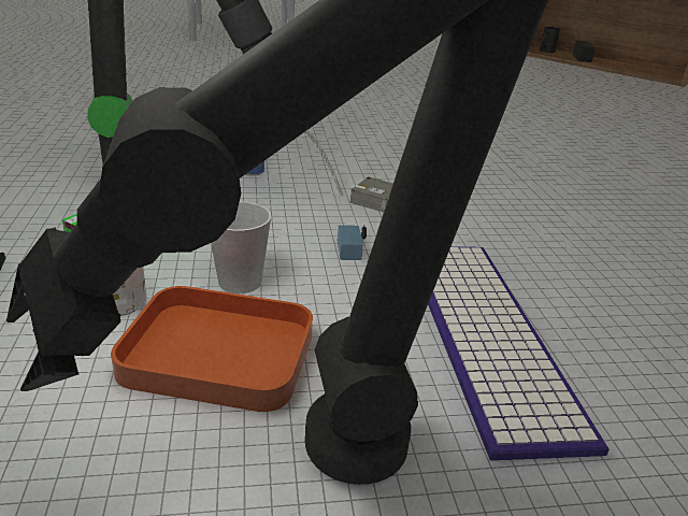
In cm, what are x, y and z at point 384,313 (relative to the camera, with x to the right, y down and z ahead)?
(3.5, 4.8, 51.5)

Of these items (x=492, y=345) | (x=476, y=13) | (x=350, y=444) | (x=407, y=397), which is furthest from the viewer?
(x=492, y=345)

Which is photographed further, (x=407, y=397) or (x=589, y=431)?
(x=589, y=431)

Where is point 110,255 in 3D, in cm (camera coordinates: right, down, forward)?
(-15.7, -0.2, 40.2)

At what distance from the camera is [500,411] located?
0.67 m

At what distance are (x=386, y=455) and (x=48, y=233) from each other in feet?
1.18

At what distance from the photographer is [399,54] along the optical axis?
0.39 meters

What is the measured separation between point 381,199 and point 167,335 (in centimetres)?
50.4

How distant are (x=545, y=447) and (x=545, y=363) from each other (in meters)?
0.14

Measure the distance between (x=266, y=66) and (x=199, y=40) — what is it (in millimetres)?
2176

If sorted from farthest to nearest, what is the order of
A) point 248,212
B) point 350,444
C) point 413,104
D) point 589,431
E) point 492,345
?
point 413,104, point 248,212, point 492,345, point 589,431, point 350,444

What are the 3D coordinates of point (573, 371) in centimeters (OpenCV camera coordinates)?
(29.2, 14.4, 76.1)

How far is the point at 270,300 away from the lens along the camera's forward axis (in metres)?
0.79

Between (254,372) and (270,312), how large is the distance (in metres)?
0.11

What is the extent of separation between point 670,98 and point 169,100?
2.13 meters

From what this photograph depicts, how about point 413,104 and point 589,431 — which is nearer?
point 589,431

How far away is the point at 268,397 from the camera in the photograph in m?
0.65

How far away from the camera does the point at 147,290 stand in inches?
33.43

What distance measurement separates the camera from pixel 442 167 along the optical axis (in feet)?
1.48

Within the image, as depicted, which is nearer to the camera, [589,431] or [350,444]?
[350,444]

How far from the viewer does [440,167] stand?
45.2 cm

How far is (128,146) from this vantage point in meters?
0.34

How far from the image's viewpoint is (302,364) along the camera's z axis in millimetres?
733
